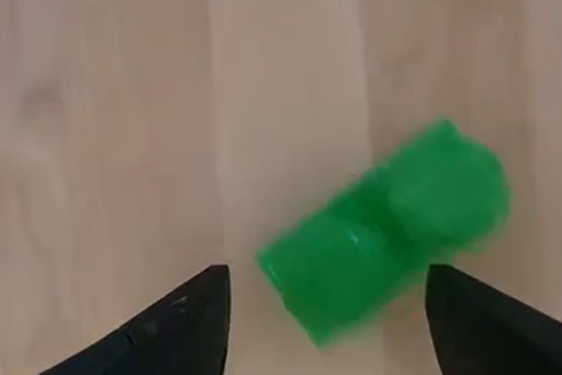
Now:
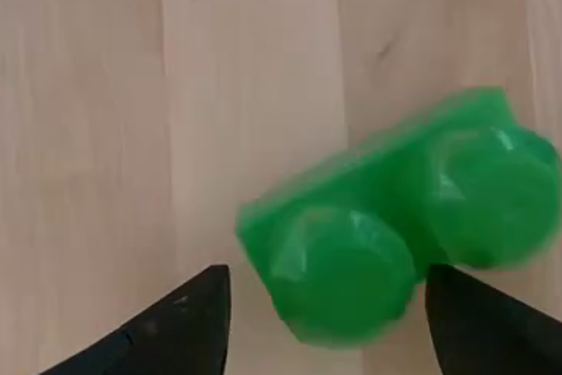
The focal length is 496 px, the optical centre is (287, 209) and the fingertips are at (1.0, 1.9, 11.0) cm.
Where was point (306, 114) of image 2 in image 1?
[334, 118]
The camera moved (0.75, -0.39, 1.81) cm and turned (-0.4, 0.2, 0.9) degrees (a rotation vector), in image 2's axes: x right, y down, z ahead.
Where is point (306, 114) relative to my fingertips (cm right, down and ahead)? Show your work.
Same point in image 1: (334, 118)
Lens distortion: small
With the camera's turn undone = (334, 118) rotated by (0.4, -0.2, -0.9) degrees = (331, 114)
Parallax in x = 331 - 306 = 25 px
Pixels from centre = 331 - 287 = 44 px
Depth = (focal length · move right - pixels from centre · move ahead) / parallax = (496 · 0.75 - 44 · 1.81) / 25 = (372 - 79.64) / 25 = 292.36 / 25 = 11.7 cm
Right of the camera = (x - centre x) · depth / focal length = (306 - 287) · 11.7 / 496 = 0.4 cm
Down from the camera = (y - centre y) · depth / focal length = (114 - 209) · 11.7 / 496 = -2.2 cm
From the fingertips = (right, down, depth) - fingertips = (0.4, -2.2, 11.7) - (1.0, 1.9, 11.0) = (-0.6, -4.1, 0.7) cm
Between the fingers? no
